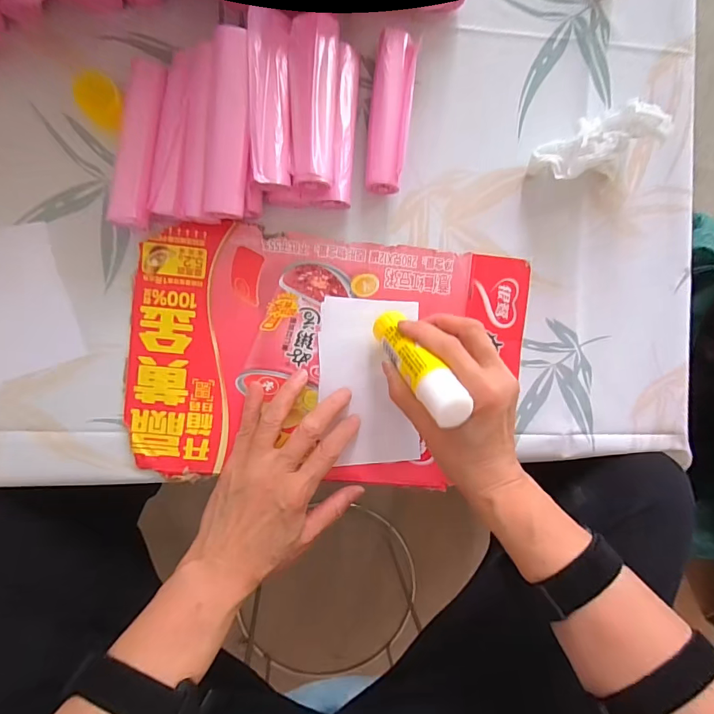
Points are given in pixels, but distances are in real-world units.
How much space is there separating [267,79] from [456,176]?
0.167 m

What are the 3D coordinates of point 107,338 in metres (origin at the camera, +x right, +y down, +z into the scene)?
(-0.198, -0.014, 0.347)

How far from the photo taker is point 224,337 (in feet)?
1.168

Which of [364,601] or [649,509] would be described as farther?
[364,601]

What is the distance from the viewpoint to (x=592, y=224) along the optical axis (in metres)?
0.385

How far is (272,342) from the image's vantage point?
0.361m

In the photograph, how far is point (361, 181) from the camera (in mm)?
361

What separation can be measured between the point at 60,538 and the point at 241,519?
0.231m

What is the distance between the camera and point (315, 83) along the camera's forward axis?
1.035 ft

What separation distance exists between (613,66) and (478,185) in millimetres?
158

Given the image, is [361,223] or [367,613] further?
[367,613]

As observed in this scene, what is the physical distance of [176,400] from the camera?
1.161 feet

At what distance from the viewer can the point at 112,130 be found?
33.1 centimetres

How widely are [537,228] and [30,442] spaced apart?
0.452m

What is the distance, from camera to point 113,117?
12.80 inches

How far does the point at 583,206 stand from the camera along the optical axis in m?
0.384

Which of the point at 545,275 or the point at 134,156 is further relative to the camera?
the point at 545,275

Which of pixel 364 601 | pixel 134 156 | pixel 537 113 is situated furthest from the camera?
pixel 364 601

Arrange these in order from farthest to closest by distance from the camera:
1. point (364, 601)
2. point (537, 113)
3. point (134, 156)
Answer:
1. point (364, 601)
2. point (537, 113)
3. point (134, 156)

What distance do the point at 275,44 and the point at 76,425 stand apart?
0.321m

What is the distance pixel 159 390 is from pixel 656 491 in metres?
0.429

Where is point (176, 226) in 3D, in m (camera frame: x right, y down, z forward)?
(-0.143, -0.103, 0.347)

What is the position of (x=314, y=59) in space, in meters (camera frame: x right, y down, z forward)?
(-0.030, -0.212, 0.313)
